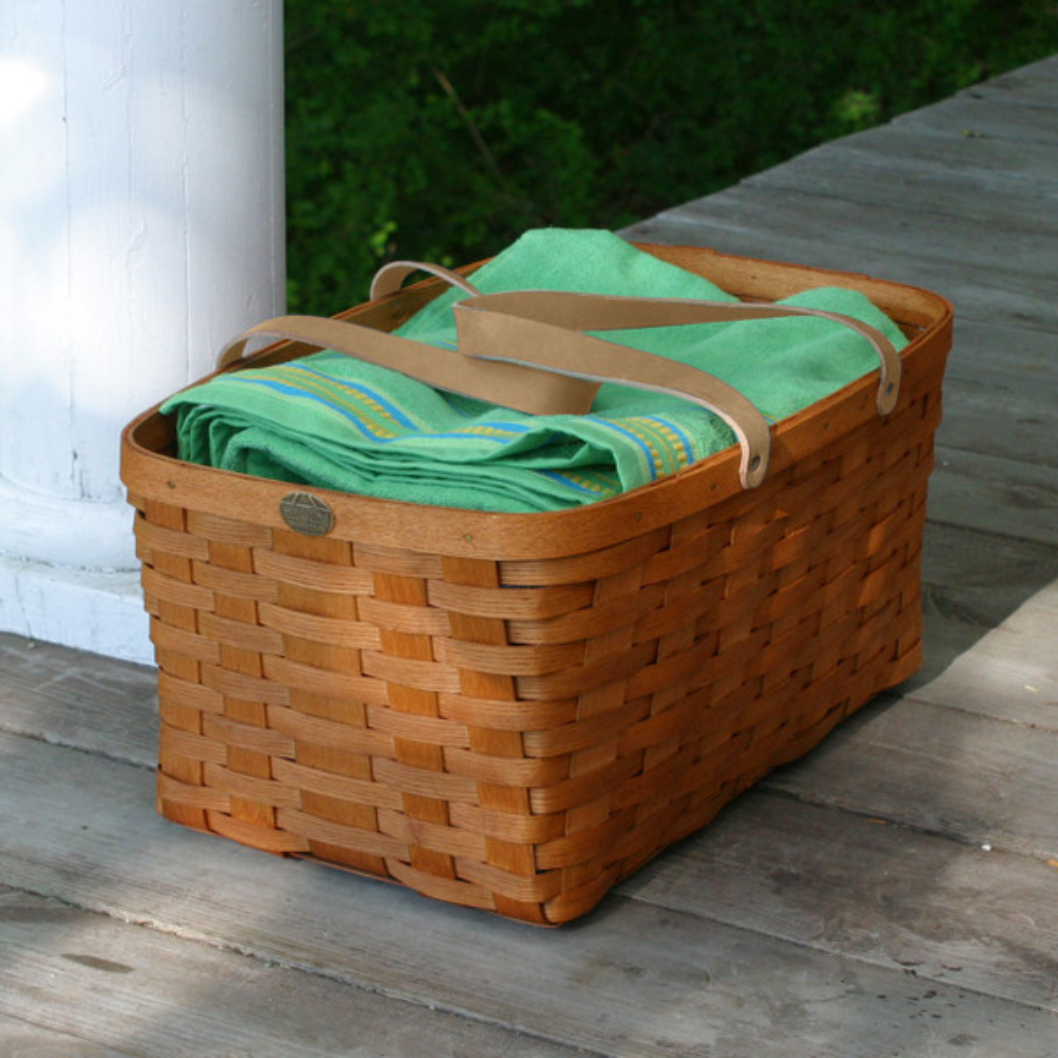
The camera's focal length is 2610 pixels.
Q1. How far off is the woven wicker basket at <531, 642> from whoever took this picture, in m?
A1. 1.41 m.

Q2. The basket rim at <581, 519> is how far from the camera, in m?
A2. 1.39 m.

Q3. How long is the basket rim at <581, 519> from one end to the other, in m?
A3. 0.46 m.

